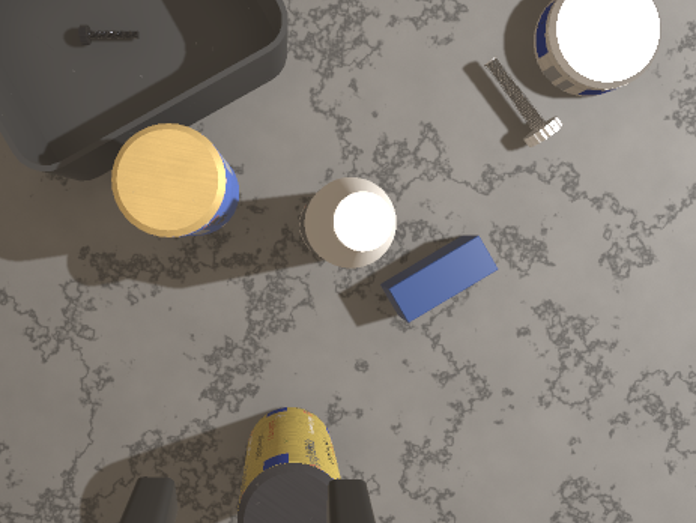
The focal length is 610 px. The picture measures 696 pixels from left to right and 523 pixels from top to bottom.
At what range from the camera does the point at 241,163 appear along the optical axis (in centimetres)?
46.4

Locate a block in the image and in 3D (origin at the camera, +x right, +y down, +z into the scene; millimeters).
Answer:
[439,277], at (66, 11, 446)

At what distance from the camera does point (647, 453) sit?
513 mm

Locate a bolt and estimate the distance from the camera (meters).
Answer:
(90,35), 0.435 meters

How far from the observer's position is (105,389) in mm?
462

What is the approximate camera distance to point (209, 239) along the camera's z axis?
46.5cm

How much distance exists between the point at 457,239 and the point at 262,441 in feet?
0.690

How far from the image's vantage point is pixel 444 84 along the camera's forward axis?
47.9 cm

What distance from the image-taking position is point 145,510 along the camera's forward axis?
122 millimetres

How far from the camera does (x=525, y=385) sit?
499mm

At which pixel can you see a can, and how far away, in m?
[173, 182], 0.341 m

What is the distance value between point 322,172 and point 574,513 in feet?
1.118

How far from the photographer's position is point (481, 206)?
48.7cm

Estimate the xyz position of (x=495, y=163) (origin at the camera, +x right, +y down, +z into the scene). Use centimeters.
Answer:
(11.5, -7.8, 48.6)

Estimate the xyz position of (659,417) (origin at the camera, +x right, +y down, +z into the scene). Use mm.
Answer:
(250, 125, 512)

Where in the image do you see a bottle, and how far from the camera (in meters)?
[349, 223], 0.304 meters
